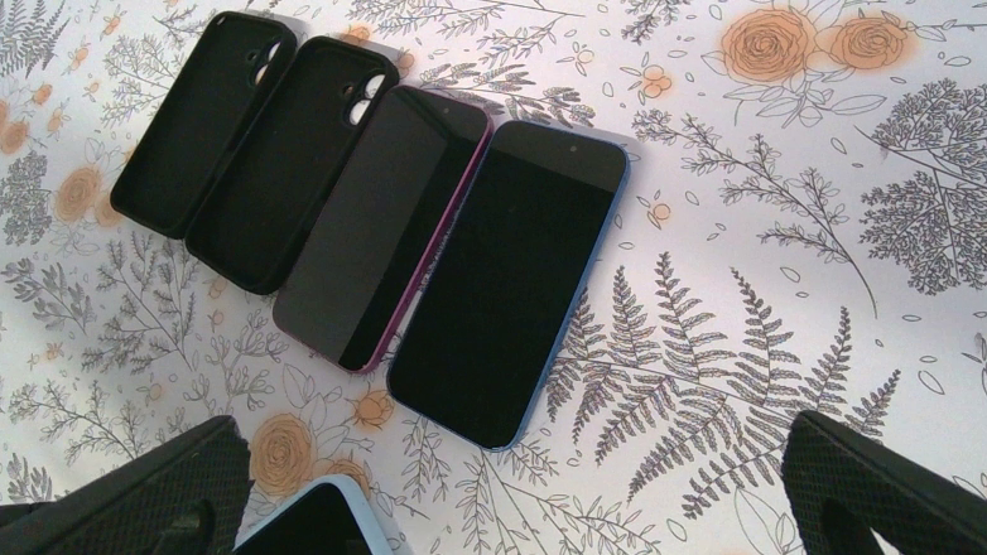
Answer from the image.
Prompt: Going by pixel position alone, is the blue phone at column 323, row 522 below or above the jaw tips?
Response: In the picture, the blue phone at column 323, row 522 is below the jaw tips.

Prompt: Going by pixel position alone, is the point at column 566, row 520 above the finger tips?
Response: No.

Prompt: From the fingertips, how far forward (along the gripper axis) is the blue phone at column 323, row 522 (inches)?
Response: 4 in from the fingertips.

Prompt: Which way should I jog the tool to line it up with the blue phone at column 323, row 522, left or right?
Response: The blue phone at column 323, row 522? left.

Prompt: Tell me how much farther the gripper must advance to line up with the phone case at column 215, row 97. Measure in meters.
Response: About 0.28 m.

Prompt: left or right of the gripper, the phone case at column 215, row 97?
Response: left

